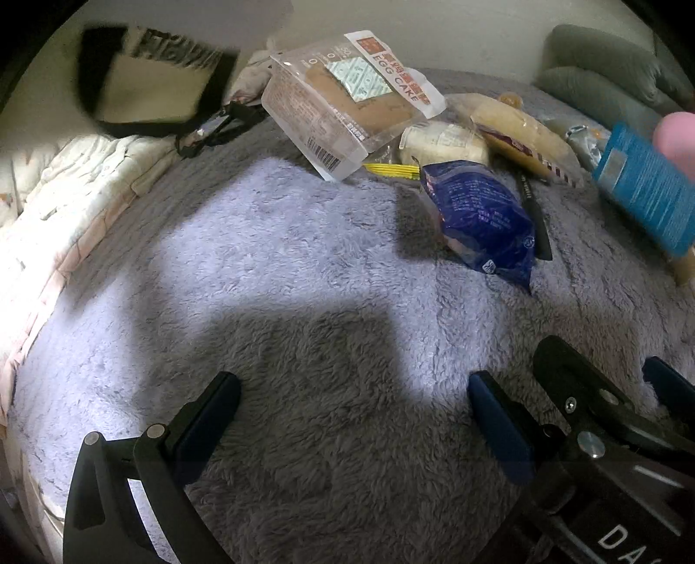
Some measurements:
Locate the blue snack bag and estimate the distance from the camera (centimeters).
Answer:
(478, 216), 10.3 cm
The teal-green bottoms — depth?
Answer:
no teal-green bottoms in view
At which pixel can you see the black pen, and how far away, in centimeters?
Answer:
(536, 216), 14.0 cm
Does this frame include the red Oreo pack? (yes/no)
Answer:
no
22 cm — is the egg cake pack closer than that to the camera? (yes/no)
Answer:
yes
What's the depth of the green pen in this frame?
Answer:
no green pen in this image
